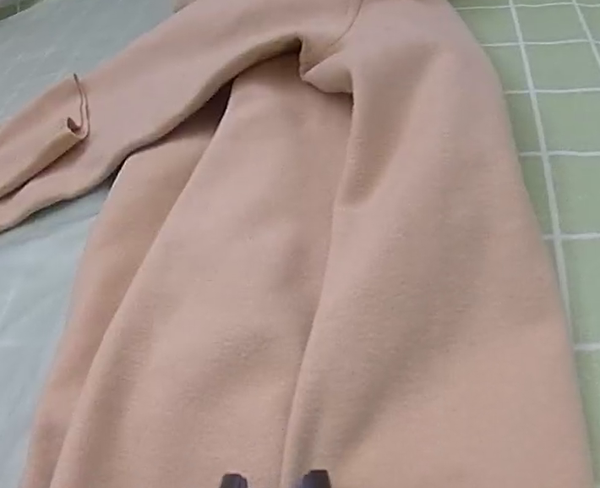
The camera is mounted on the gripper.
Prompt: Estimate how far point <569, 352> lies from point <84, 211> in the physical scene. Answer in cm.
Response: ~23.0 centimeters

Prompt: Along the viewing direction, how far away is point <346, 323> (cm)?
Response: ~16.7 centimeters

Prompt: Judging from the image, how far is point <357, 354> from point <86, 325> (cm)?
Response: ~10.9 centimeters

